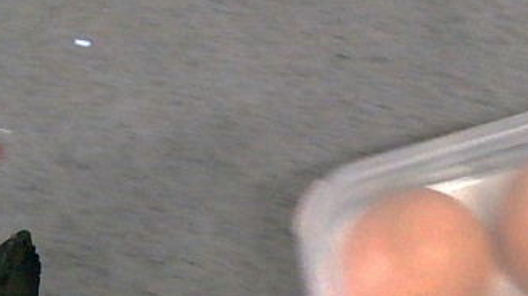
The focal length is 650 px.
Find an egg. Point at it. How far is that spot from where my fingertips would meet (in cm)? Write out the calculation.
Where the fingertips would meet: at (295, 256), depth ≈ 10.2 cm
Egg: at (417, 263), depth ≈ 17.3 cm
Forward = object depth - fingertip depth = 17.3 - 10.2 = 7.1 cm
Right of the fingertips ≈ 3.9 cm
Down from the fingertips ≈ 1.7 cm
Distance = √(forward² + right² + down²) = √(7.1² + 3.9² + 1.7²) = 8.3 cm
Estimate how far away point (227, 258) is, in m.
0.232
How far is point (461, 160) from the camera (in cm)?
22.7
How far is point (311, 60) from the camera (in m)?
0.274
